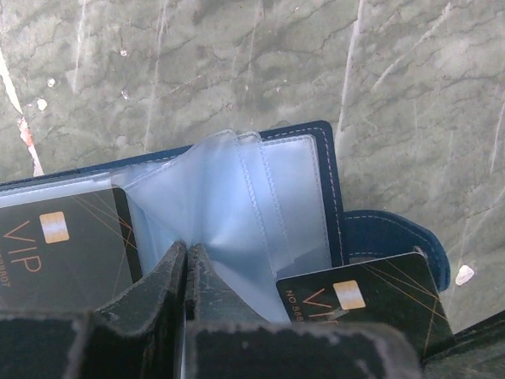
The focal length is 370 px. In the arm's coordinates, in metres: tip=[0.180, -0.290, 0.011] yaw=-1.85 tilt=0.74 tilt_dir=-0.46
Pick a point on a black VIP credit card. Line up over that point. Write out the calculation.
Black VIP credit card: pixel (57, 244)
Where the gripper would land: (187, 247)
Gap right in the image ≈ -0.050 m
Gap up in the image ≈ 0.005 m
Image right, in the arm's axes = (cos(yaw), sin(yaw)) = (cos(-1.85), sin(-1.85)) = (-0.276, -0.961)
Image up, in the arm's axes = (-sin(yaw), cos(yaw)) = (0.961, -0.276)
Move = gap right × image right + gap up × image up = -0.050 × (-0.276, -0.961) + 0.005 × (0.961, -0.276) = (0.019, 0.047) m
Goal = tip + move = (0.180, -0.290) + (0.019, 0.047) = (0.199, -0.243) m
Length of the move = √(0.019² + 0.047²) = 0.051 m
Lined up already (within 0.02 m)? 0.051 ≥ 0.02, so no
